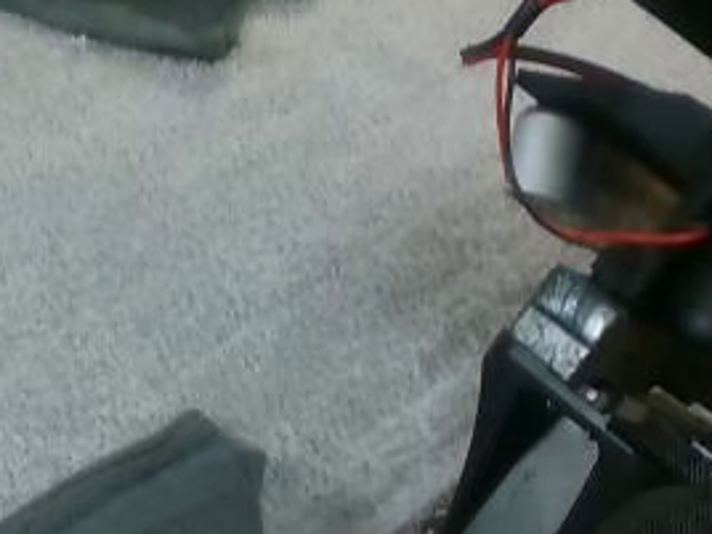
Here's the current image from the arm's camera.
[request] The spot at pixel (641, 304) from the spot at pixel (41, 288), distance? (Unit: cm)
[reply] 19.2 centimeters
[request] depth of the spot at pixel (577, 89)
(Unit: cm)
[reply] 38.8 centimeters
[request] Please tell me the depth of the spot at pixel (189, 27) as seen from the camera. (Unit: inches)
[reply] 21.9 inches
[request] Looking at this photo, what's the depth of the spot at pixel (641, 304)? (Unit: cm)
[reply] 35.4 centimeters
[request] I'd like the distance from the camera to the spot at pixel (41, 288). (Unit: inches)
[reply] 18.5 inches
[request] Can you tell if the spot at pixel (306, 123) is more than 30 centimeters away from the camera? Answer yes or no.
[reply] Yes
